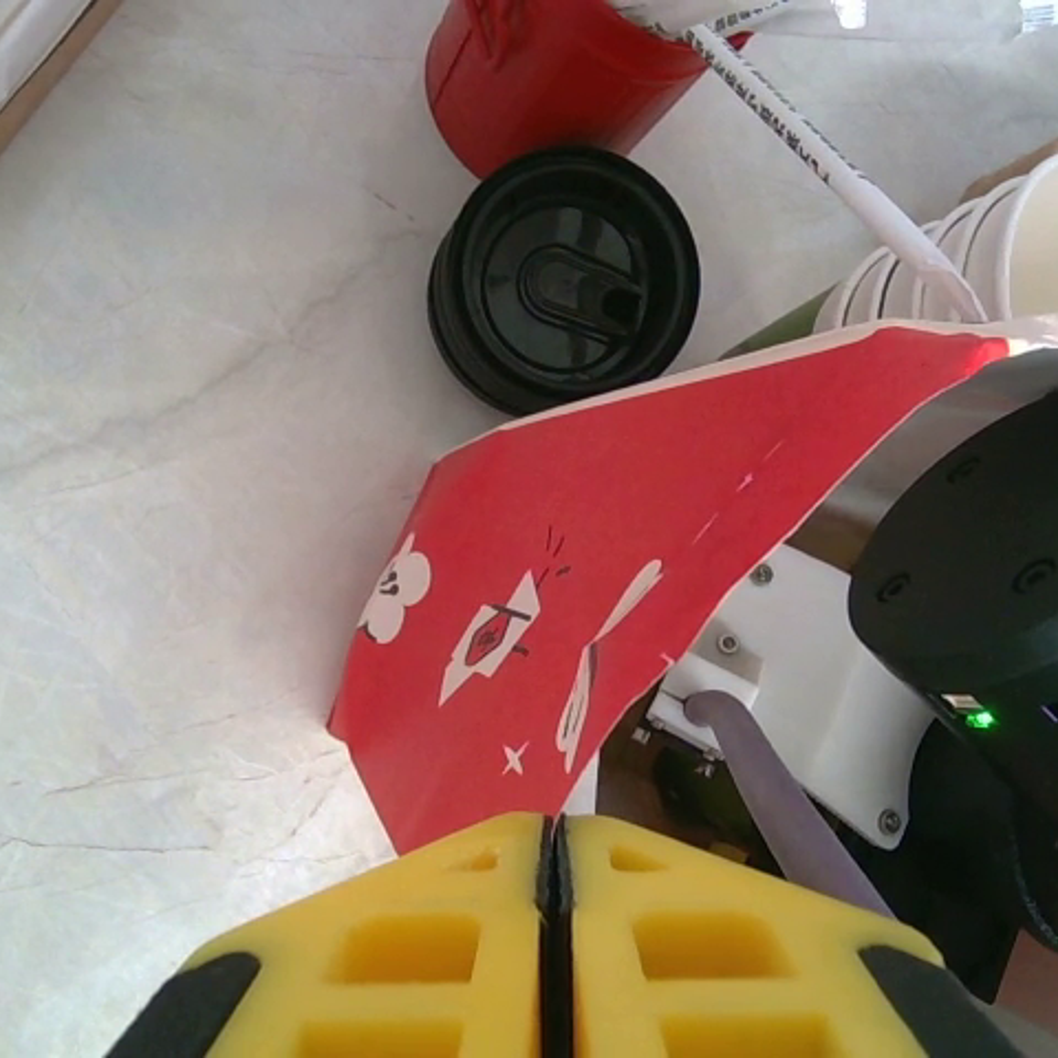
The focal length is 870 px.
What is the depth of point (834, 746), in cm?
20.6
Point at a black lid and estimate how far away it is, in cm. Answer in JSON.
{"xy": [565, 276], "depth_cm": 31.6}
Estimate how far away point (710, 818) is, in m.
0.290
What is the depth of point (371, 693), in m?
0.264
